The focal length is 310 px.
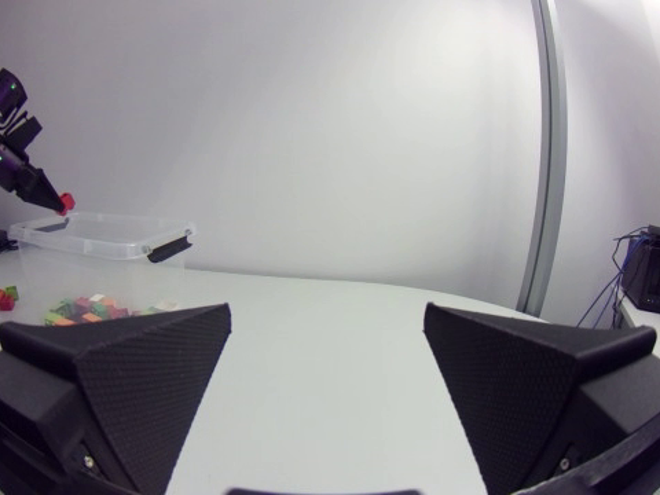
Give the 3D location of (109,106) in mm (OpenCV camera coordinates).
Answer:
(-643, -399, 672)

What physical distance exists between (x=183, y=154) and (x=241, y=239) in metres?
0.28

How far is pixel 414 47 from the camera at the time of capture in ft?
2.32

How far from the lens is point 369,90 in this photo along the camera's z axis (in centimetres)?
73.0

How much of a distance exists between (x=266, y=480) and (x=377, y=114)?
0.78m

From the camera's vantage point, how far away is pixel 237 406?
1.037 ft

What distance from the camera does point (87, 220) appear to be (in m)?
0.45

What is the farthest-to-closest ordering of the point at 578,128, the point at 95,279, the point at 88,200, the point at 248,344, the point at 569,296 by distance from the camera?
the point at 569,296
the point at 578,128
the point at 88,200
the point at 248,344
the point at 95,279

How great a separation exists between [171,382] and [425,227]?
82.0cm

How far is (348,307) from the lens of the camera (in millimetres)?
646

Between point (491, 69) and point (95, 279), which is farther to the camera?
point (491, 69)

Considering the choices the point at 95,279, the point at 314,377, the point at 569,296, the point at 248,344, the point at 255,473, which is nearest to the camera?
the point at 255,473

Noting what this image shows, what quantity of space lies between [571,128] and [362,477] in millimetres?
1157

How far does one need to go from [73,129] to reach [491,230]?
4.335 feet

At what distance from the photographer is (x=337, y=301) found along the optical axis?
26.32 inches

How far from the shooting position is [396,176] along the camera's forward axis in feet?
2.58

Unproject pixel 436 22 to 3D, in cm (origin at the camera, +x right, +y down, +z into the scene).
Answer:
(30.8, -64.2, 69.1)

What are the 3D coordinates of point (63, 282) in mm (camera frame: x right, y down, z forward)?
(-351, 52, 301)

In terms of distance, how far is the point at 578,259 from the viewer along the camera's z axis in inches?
35.28

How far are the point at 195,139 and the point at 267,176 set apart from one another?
21.9cm

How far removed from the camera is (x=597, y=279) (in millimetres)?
928

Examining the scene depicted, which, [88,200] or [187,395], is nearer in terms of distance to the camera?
[187,395]

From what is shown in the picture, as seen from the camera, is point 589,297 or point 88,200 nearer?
point 88,200
